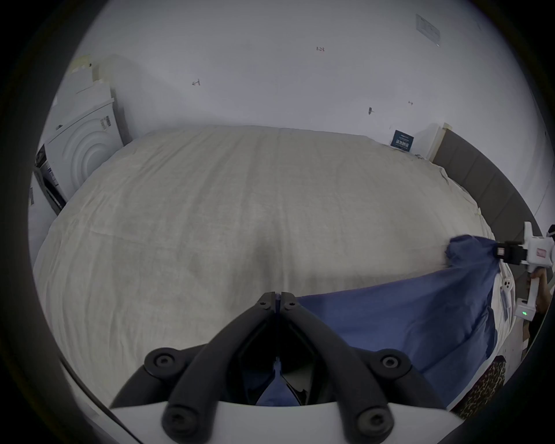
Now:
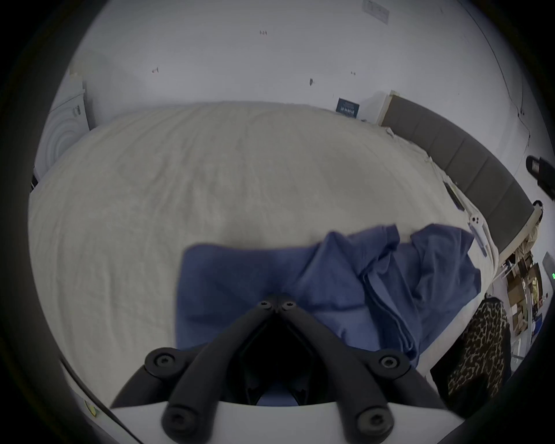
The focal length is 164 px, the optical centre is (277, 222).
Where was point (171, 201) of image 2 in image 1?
hidden
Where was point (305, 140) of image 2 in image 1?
[394, 224]
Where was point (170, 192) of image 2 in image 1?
hidden
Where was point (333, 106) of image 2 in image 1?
[389, 138]
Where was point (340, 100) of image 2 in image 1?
[396, 132]
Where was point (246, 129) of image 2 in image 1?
[337, 205]
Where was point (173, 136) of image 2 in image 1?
[252, 210]
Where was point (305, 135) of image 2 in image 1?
[392, 214]
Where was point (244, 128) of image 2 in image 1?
[334, 203]
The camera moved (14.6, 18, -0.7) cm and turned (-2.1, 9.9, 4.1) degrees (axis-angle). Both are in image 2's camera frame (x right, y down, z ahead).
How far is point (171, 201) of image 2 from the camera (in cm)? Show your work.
In image 1: hidden, so can't triangulate
Depth ≈ 18.5 cm
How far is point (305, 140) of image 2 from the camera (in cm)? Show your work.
In image 1: (394, 224)
Lens distortion: too large to triangulate
Depth ≈ 37.2 cm
